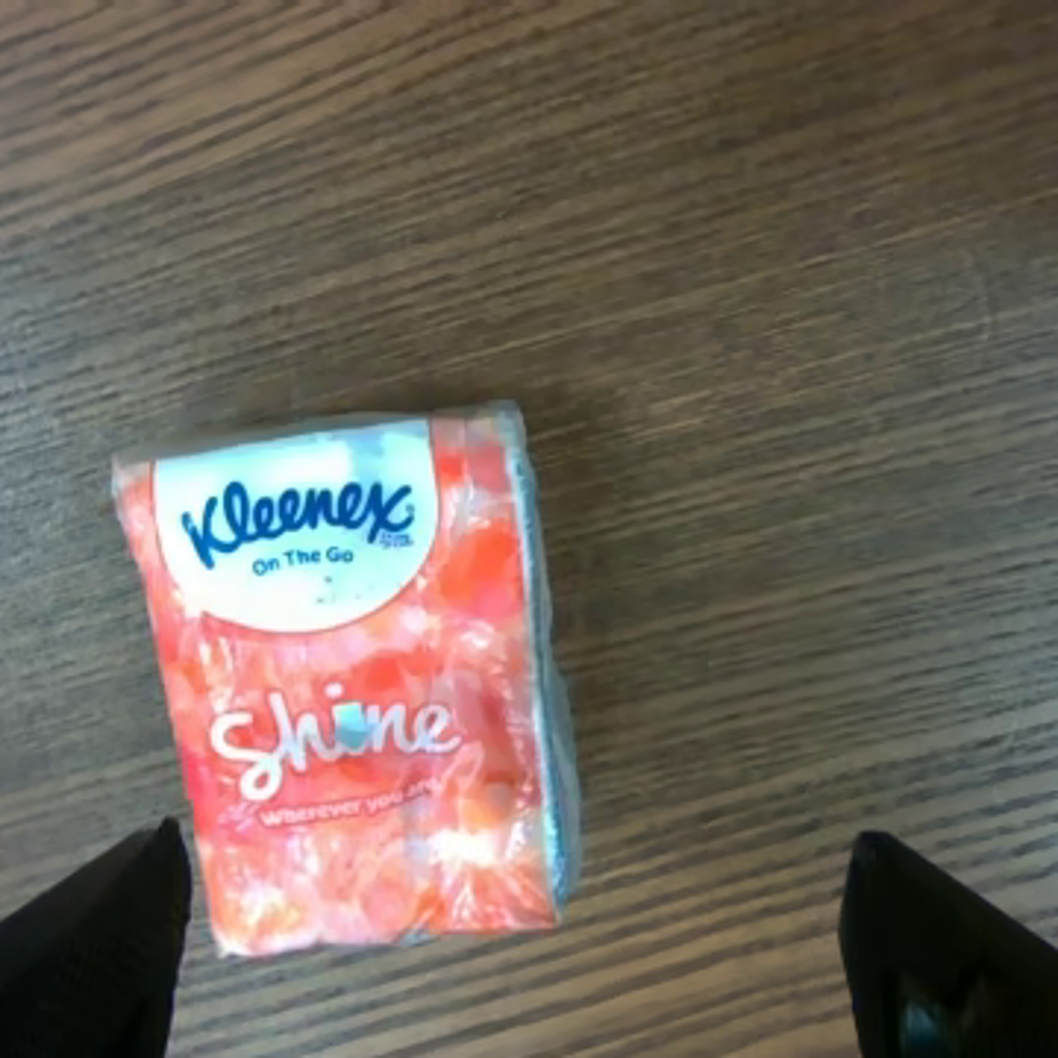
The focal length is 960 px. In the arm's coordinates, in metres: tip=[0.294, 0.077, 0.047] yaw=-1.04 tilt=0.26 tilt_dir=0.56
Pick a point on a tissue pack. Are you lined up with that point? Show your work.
Tissue pack: at (354, 692)
Where the gripper would land: (516, 741)
Gap right in the image ≈ -0.022 m
Gap up in the image ≈ 0.007 m
Image right, in the arm's axes = (cos(yaw), sin(yaw)) = (cos(-1.04), sin(-1.04)) = (0.506, -0.862)
Image up, in the arm's axes = (-sin(yaw), cos(yaw)) = (0.862, 0.506)
Move = gap right · image right + gap up · image up = -0.022 · (0.506, -0.862) + 0.007 · (0.862, 0.506) = (-0.005, 0.023) m
Target = tip + move = (0.294, 0.077) + (-0.005, 0.023) = (0.289, 0.100) m
Distance to move = √((-0.005)² + 0.023²) = 0.024 m
Lined up (within 0.02 m)? 0.024 ≥ 0.02, so no
